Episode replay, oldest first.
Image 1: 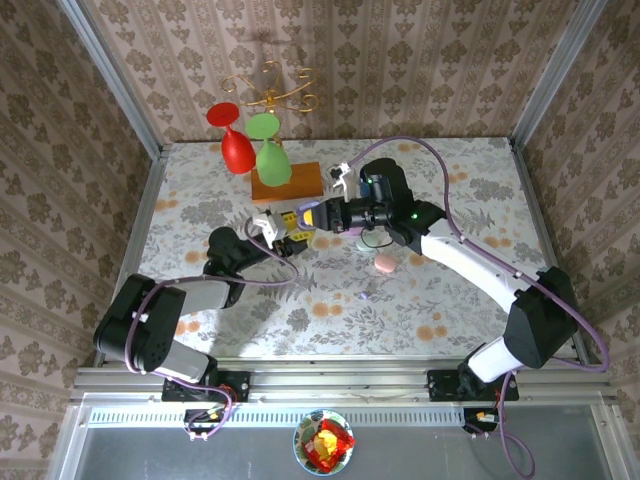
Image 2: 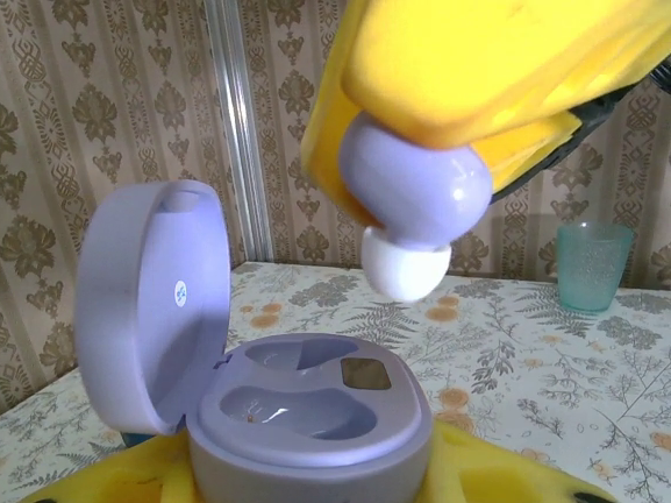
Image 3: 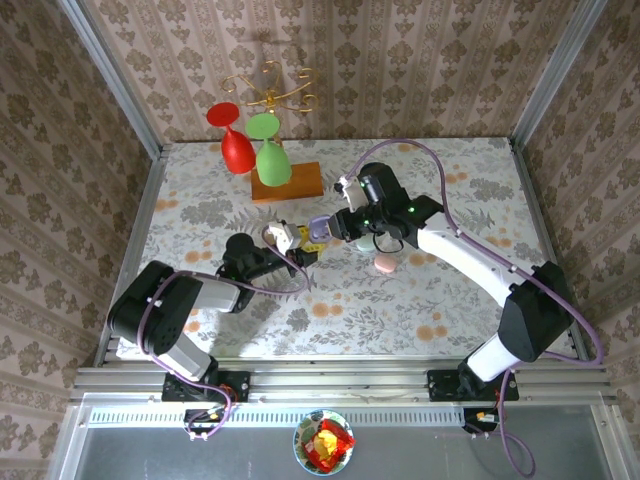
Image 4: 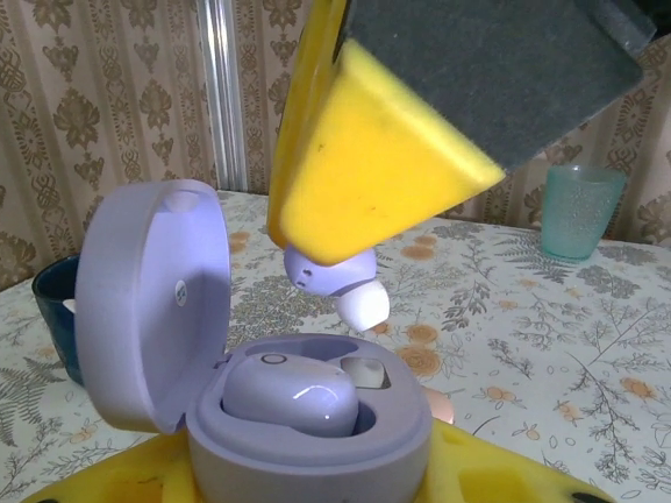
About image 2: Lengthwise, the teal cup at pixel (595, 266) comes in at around 11 cm.
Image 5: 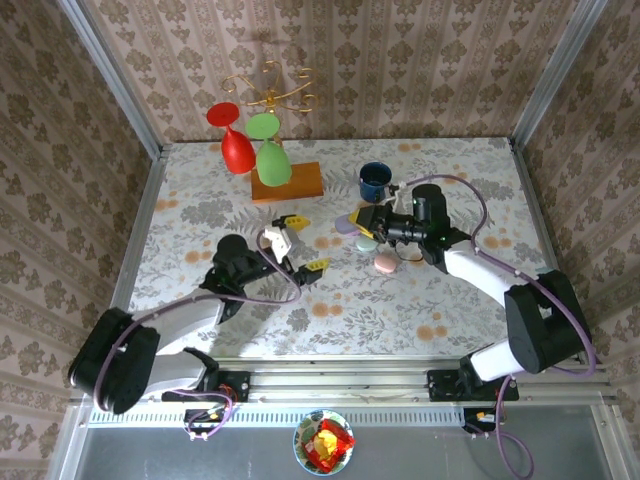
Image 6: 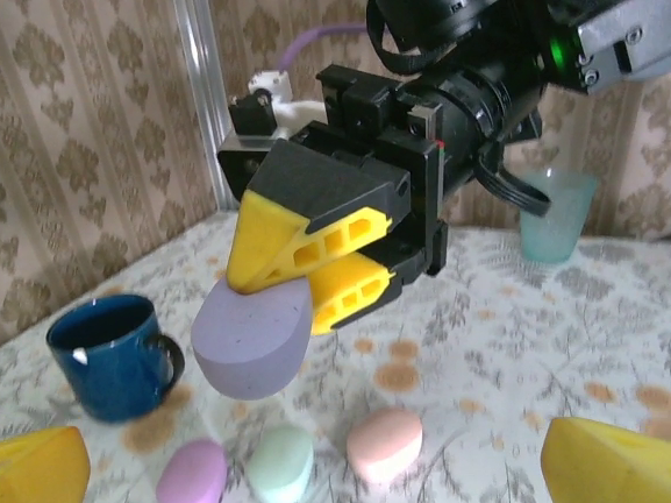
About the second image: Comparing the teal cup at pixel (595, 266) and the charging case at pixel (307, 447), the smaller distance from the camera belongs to the charging case.
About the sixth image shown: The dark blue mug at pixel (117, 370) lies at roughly 36 cm from the camera.
